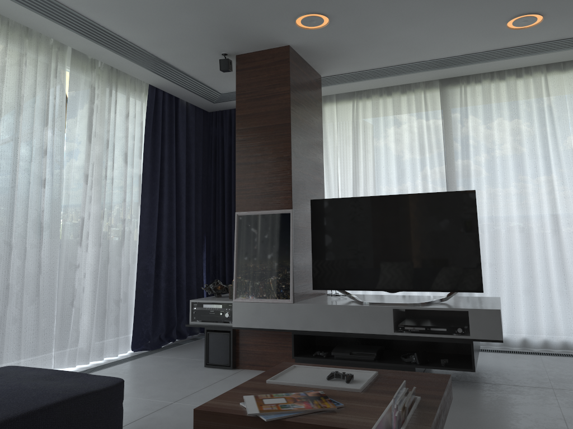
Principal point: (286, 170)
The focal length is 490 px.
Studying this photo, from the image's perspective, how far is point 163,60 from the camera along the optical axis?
4307 mm

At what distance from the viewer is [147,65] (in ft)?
14.5

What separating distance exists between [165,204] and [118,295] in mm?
1049

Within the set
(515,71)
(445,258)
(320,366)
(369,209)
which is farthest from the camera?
(515,71)

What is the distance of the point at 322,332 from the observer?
3.53m

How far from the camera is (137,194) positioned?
4703mm

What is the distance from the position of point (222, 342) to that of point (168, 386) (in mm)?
595

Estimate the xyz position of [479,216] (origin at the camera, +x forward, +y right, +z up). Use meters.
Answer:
(4.65, 1.81, -0.43)

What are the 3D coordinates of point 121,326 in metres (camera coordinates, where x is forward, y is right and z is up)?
(4.41, -1.47, -1.39)

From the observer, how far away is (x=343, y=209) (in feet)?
12.5

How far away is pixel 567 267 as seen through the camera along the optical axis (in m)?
4.33

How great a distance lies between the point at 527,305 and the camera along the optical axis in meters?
4.40

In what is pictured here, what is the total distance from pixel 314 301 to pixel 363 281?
16.4 inches

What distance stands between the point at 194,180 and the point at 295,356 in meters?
2.55

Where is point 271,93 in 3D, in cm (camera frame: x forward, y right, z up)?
(404, -13, 63)

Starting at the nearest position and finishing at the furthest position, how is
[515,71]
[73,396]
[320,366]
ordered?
[73,396] < [320,366] < [515,71]

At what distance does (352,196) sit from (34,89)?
3.13 m

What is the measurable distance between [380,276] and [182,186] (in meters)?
2.53

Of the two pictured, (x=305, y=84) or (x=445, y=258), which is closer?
(x=445, y=258)

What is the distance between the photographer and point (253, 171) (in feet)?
13.1

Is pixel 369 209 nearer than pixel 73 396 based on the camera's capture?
No

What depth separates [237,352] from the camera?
382 cm

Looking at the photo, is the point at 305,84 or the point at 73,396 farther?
the point at 305,84
